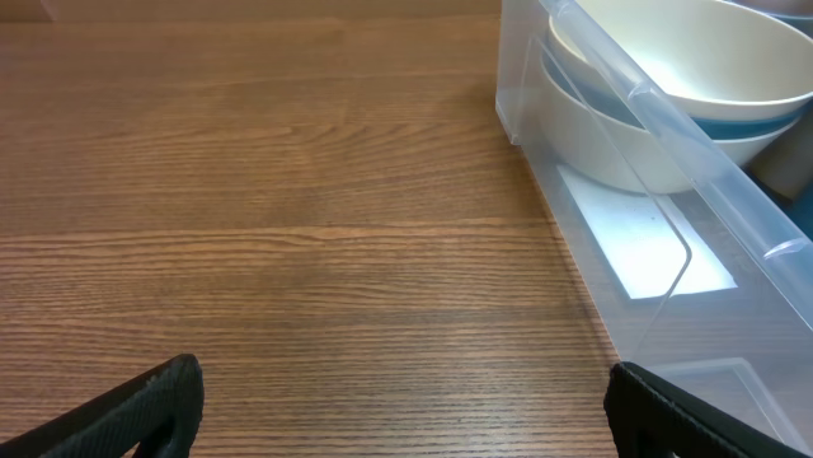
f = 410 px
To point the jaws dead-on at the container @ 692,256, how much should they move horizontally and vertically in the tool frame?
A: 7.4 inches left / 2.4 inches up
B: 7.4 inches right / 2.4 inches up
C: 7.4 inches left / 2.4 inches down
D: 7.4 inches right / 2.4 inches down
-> D: 7.4 inches right / 2.4 inches down
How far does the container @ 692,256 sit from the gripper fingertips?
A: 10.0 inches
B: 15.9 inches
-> A: 10.0 inches
